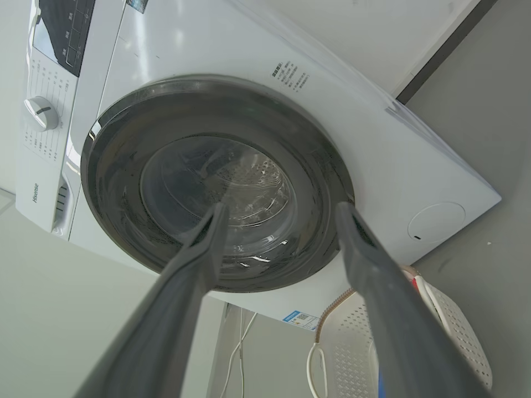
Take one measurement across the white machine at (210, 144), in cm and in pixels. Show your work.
True size ≈ 82.0 cm
Edges: (29, 74), (448, 236)
Size in the image = √((448 - 29)² + (236 - 74)²) = 449 px
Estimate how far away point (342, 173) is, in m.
0.431
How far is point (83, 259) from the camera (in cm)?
127.3
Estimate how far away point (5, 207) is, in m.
1.260
